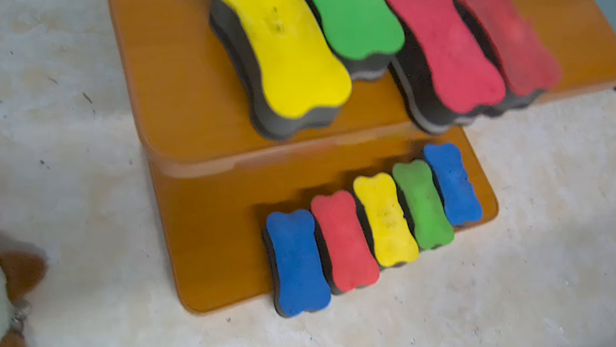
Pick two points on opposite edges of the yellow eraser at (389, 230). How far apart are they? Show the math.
Actual span ≈ 6.8 cm
Edge pixels: (372, 177), (400, 263)
Apparent span = √((400 - 372)² + (263 - 177)²) = 90 px
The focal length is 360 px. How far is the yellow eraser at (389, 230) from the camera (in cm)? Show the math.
Depth = focal length · actual span / apparent span = 360 · 6.8 / 90 = 27.2 cm
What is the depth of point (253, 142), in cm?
15.0
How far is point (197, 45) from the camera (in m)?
0.16
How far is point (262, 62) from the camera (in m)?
0.14
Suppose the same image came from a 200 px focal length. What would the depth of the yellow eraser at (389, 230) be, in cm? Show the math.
Depth = focal length · actual span / apparent span = 200 · 6.8 / 90 = 15.1 cm
